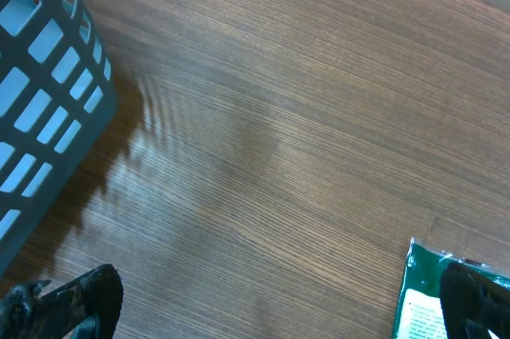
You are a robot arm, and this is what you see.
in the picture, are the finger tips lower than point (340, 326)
no
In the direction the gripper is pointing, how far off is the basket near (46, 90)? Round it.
0.12 m
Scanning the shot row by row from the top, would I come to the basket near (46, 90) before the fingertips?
yes
